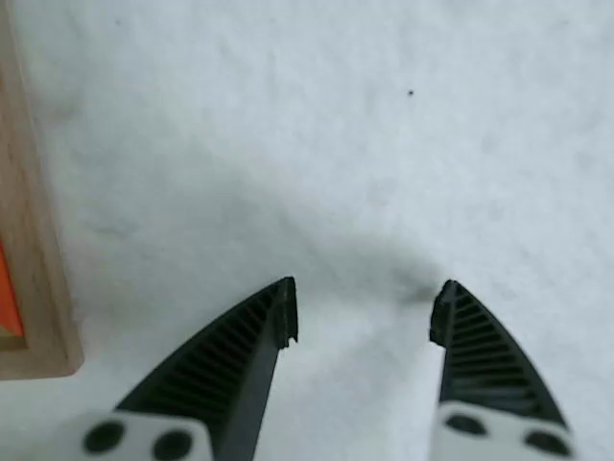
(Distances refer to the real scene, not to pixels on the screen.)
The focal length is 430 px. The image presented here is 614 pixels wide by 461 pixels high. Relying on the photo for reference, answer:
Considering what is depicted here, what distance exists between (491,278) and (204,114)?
0.089 m

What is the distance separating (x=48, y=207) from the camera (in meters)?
0.112

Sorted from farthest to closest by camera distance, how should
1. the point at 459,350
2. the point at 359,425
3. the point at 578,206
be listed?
the point at 359,425, the point at 578,206, the point at 459,350

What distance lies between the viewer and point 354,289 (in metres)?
0.122

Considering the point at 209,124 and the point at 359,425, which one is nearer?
the point at 209,124

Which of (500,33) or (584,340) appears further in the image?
(584,340)

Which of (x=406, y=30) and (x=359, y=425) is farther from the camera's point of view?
(x=359, y=425)

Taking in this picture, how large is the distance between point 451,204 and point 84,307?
106 millimetres

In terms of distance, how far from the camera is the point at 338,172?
0.112m

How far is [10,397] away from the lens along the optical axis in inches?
5.19

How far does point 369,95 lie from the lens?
4.21 inches

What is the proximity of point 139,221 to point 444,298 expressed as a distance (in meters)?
0.082

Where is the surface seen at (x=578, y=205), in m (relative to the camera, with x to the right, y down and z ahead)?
(0.070, -0.007, 0.116)

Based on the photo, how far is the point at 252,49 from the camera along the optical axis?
104mm

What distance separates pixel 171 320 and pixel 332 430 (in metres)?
0.061

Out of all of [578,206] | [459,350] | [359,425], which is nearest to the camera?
[459,350]

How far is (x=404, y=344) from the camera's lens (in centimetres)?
12.8

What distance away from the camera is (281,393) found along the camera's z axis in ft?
0.435

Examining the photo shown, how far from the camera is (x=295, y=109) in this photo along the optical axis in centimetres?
10.8

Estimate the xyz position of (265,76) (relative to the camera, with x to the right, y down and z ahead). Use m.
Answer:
(-0.012, -0.038, 0.105)

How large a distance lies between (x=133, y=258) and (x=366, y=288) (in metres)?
0.065

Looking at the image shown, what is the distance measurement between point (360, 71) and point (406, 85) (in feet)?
0.039

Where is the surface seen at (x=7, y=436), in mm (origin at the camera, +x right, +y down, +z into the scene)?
(-99, 66, 136)
